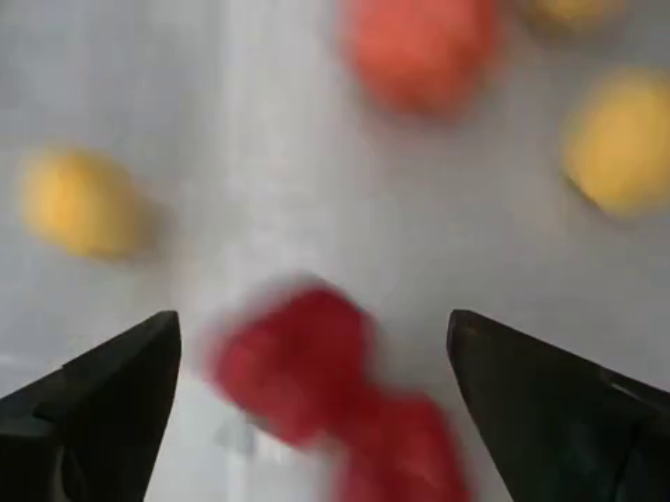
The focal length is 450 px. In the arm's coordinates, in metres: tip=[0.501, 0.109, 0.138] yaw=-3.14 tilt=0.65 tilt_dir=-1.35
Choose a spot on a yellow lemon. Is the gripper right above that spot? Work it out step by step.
Yellow lemon: at (83, 207)
Going straight down, the gripper lands at: (329, 355)
Offset right in the image ≈ -0.125 m
Offset up in the image ≈ 0.078 m
Image right, in the arm's axes = (cos(yaw), sin(yaw)) = (cos(-3.14), sin(-3.14)) = (-1.000, -0.002)
Image up, in the arm's axes = (-sin(yaw), cos(yaw)) = (0.002, -1.000)
Move = offset right × image right + offset up × image up = -0.125 × (-1.000, -0.002) + 0.078 × (0.002, -1.000) = (0.125, -0.078) m
New position = tip + move = (0.501, 0.109) + (0.125, -0.078) = (0.626, 0.031) m
Distance to move = √(0.125² + (-0.078)²) = 0.147 m
Lined up (within 0.02 m)? 0.147 ≥ 0.02, so no
